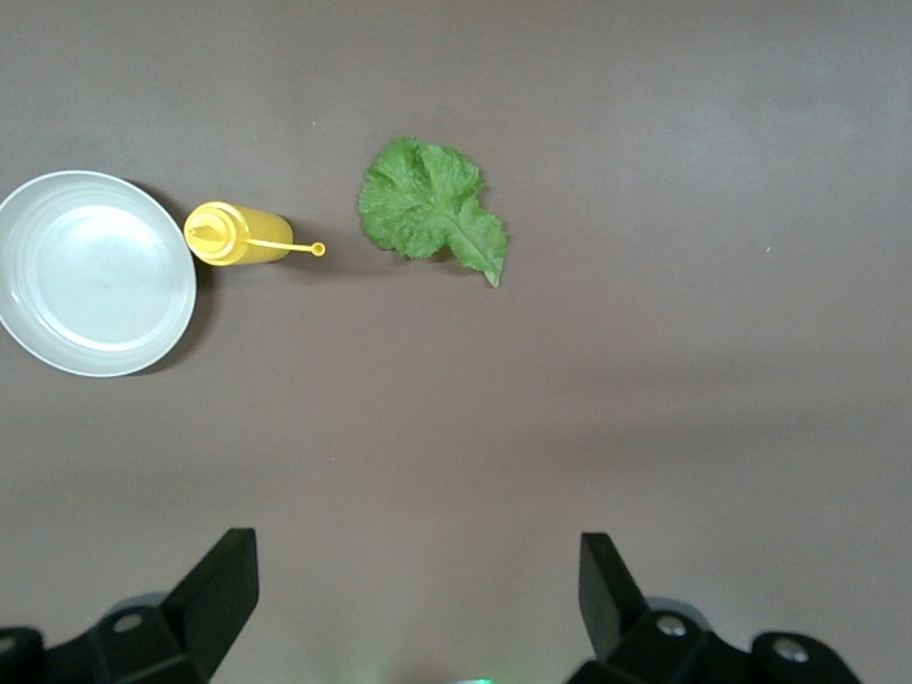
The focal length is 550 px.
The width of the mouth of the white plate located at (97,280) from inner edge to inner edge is 18.6 centimetres.
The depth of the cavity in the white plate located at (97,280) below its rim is 1.5 centimetres.
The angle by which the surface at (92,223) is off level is 2 degrees.
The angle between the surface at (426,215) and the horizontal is 14 degrees.
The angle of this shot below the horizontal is 80 degrees.
